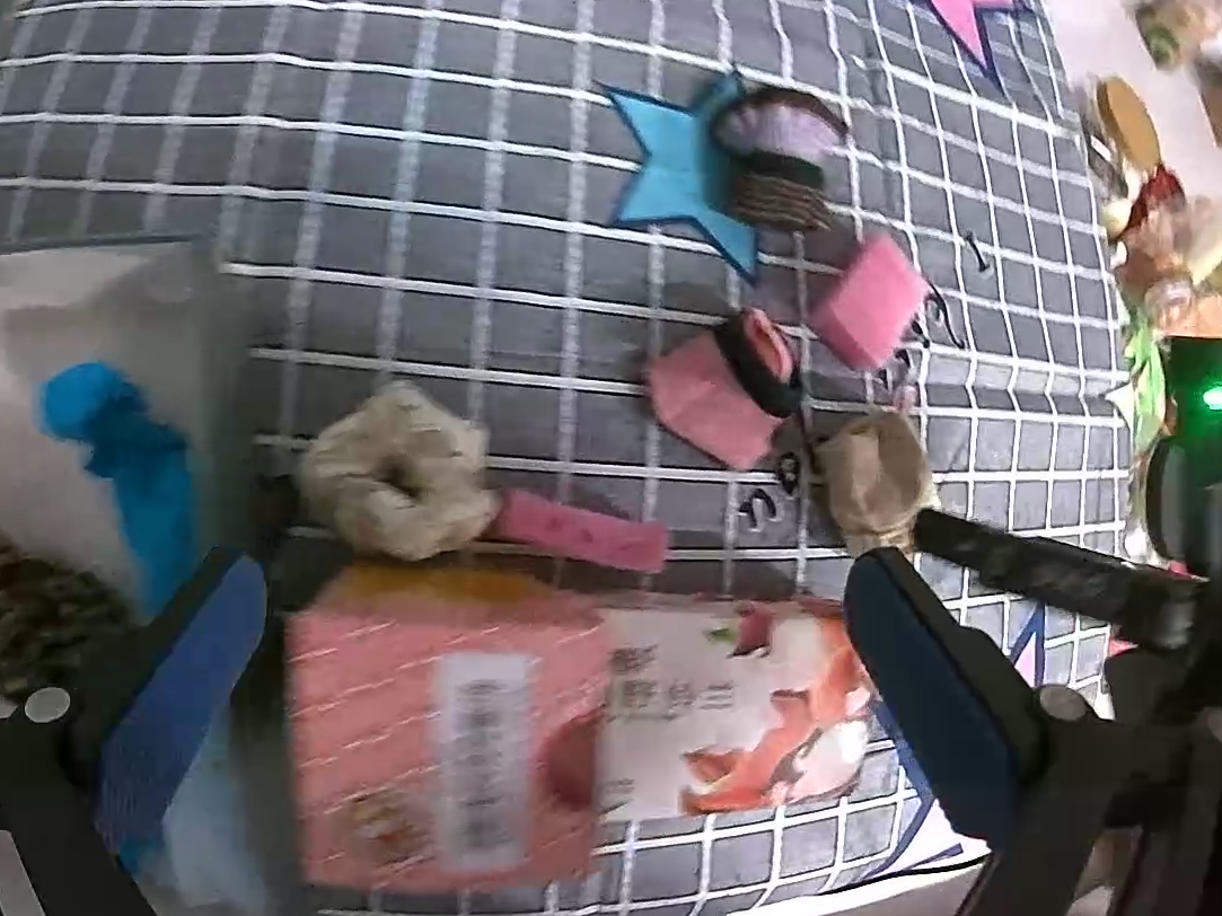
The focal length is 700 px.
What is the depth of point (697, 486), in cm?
32.9
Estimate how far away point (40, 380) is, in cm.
26.4
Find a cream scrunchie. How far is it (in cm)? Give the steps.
Position in the image: (392, 479)
Edges: (359, 552), (446, 409)
Span in the image = √((446 − 359)² + (552 − 409)²) = 167 px
Real span ≈ 6.5 cm
Distance = focal length × real span / span in the image = 700 × 6.5 / 167 = 27.2 cm
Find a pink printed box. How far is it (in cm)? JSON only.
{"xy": [482, 739], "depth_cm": 15.0}
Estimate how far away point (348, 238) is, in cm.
31.4
